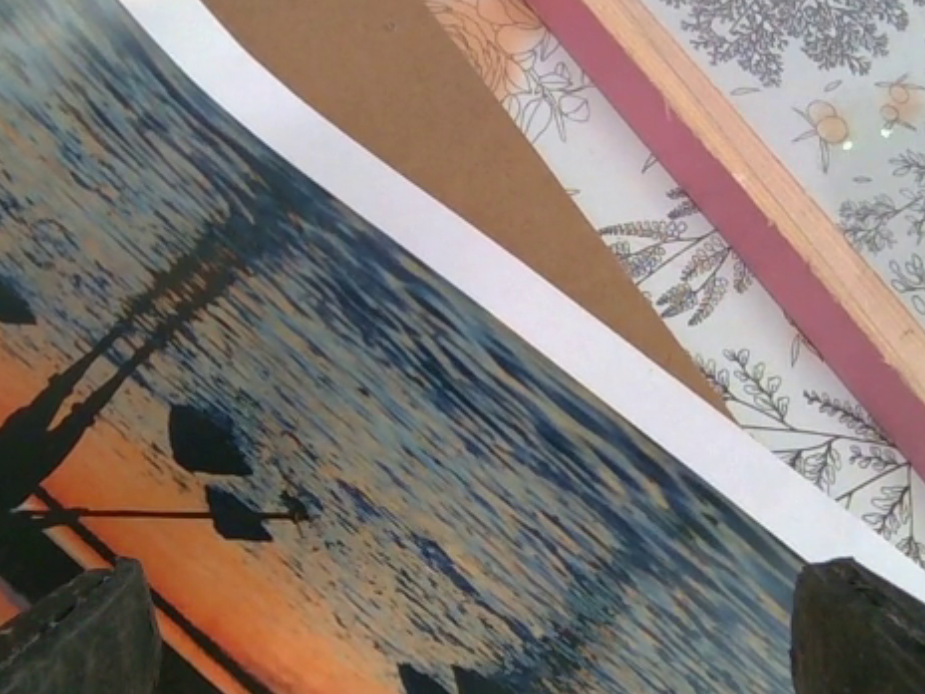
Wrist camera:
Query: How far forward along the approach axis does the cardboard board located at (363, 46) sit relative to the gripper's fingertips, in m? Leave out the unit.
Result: 0.174
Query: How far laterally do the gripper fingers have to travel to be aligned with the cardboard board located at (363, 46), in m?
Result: 0.029 left
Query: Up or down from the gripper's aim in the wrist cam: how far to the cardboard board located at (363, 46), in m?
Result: 0.034 up
